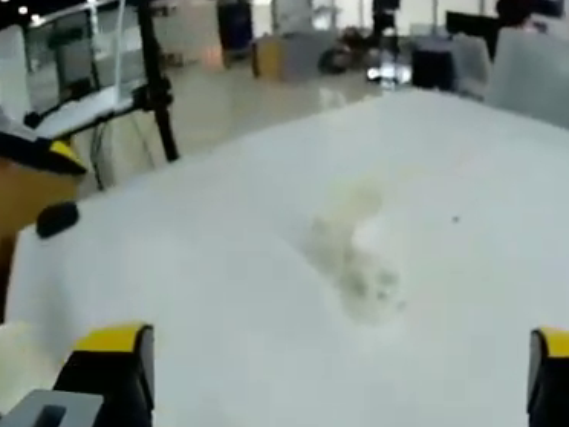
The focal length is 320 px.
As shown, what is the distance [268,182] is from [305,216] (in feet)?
0.394

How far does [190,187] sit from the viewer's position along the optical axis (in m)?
0.545

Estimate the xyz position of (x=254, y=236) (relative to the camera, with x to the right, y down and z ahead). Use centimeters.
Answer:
(-3.7, 2.9, 40.5)

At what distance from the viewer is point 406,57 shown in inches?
170.38

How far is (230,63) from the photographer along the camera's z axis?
5174 millimetres

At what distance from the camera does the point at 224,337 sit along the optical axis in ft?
0.920

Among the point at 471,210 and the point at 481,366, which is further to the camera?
the point at 471,210

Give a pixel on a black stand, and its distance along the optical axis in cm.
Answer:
(153, 61), 65.0 cm

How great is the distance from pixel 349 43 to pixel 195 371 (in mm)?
5297

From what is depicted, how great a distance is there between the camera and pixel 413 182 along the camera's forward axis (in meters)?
0.467

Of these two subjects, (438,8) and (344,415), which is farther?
(438,8)

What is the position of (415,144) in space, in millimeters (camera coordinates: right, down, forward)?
(254, -134, 587)

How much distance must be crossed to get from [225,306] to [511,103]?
3.026 ft

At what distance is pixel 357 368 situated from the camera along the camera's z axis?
0.236m

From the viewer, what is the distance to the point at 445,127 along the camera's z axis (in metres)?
0.658

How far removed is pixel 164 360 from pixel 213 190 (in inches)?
12.22

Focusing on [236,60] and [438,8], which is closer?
[438,8]

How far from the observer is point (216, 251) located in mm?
388
